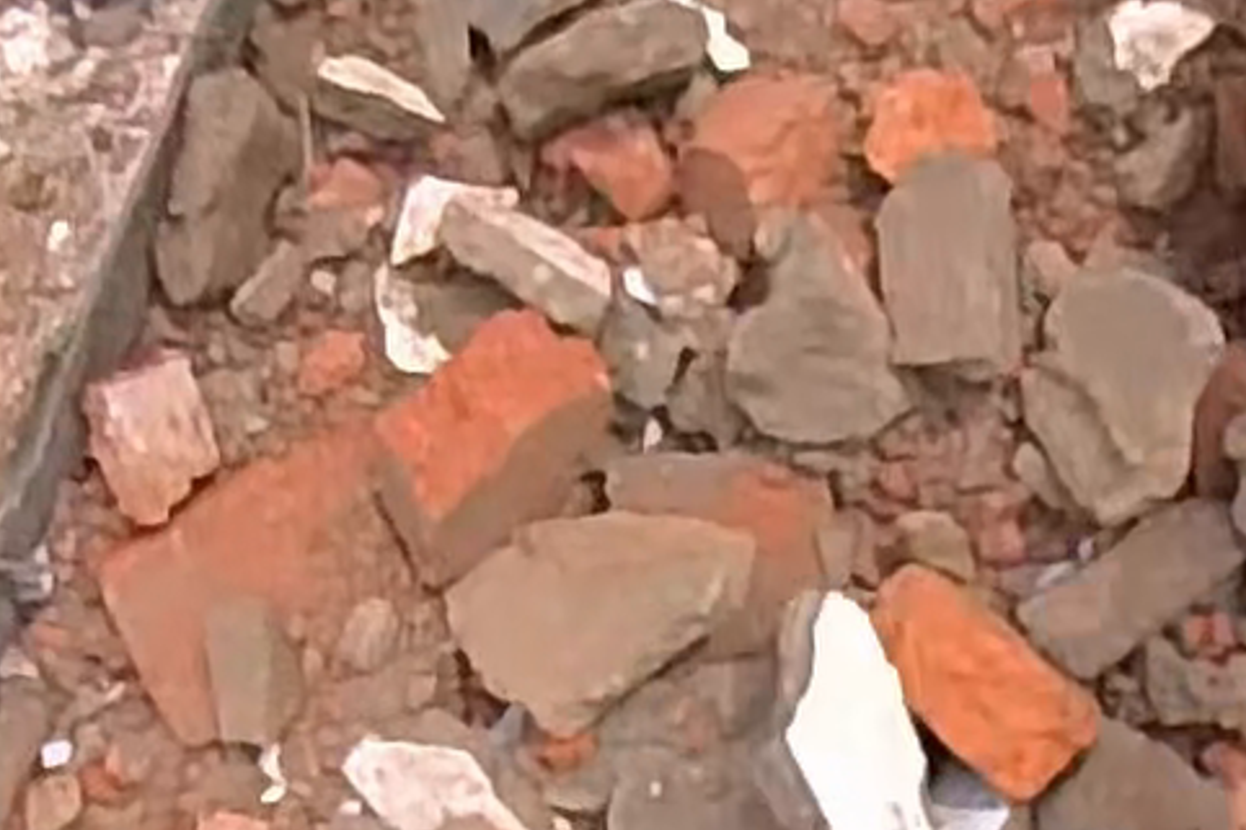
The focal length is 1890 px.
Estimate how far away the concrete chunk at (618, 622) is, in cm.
67.3
